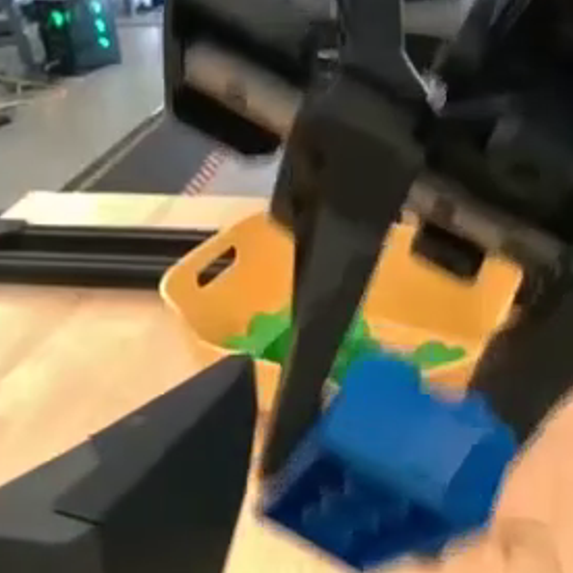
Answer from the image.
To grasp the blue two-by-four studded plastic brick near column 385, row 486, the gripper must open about 1.3 inches.
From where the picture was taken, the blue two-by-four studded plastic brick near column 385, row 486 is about 4.5 inches away.
